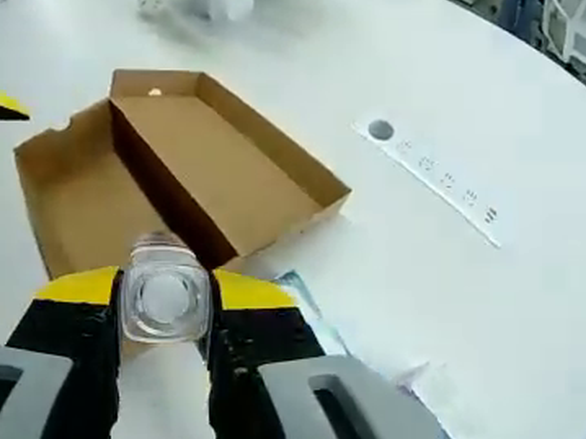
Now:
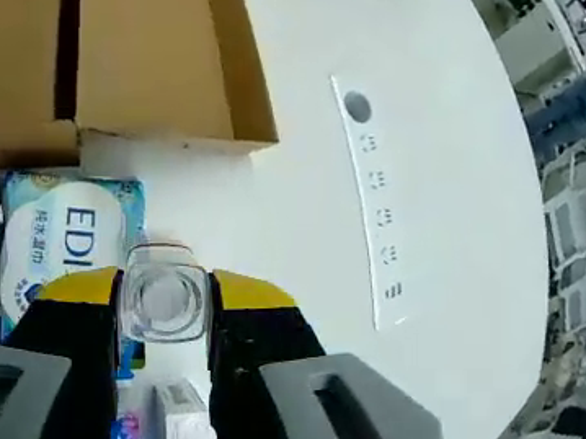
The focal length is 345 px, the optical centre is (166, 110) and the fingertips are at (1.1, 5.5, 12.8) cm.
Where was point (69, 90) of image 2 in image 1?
[213, 242]
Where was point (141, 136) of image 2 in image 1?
[276, 241]
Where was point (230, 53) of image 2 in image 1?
[282, 158]
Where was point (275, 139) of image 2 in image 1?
[348, 190]
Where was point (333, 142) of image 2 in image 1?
[382, 164]
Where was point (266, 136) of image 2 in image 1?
[341, 192]
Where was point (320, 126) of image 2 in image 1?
[366, 160]
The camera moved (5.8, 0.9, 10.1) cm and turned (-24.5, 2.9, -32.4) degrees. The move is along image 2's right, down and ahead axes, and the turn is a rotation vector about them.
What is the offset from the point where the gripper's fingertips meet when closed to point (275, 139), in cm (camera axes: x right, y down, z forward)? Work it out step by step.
Same point in image 1: (348, 190)
Lens distortion: too large to triangulate
Estimated depth ≈ 26.9 cm
Right of the camera ≈ 8.8 cm
Down from the camera ≈ 2.4 cm
Offset = (right, down, depth) − fingertips = (8.8, 2.4, 26.9) − (1.1, 5.5, 12.8) = (7.7, -3.1, 14.1) cm
Between the fingers? no
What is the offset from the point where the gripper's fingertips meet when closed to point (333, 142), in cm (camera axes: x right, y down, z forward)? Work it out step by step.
Same point in image 1: (382, 164)
Lens distortion: too large to triangulate
Estimated depth ≈ 32.9 cm
Right of the camera ≈ 17.4 cm
Down from the camera ≈ 3.4 cm
Offset = (right, down, depth) − fingertips = (17.4, 3.4, 32.9) − (1.1, 5.5, 12.8) = (16.3, -2.1, 20.1) cm
Between the fingers? no
